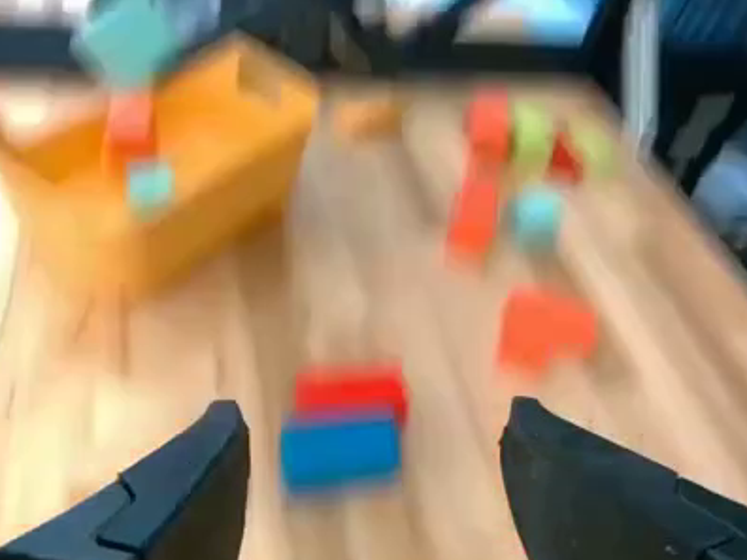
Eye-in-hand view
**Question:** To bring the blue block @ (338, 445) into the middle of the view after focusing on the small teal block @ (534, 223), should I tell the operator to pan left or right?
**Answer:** left

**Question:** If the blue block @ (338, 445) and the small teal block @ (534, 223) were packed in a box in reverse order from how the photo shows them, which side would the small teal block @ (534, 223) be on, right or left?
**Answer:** left

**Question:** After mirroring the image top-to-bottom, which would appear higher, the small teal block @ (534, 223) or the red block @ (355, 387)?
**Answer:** the red block

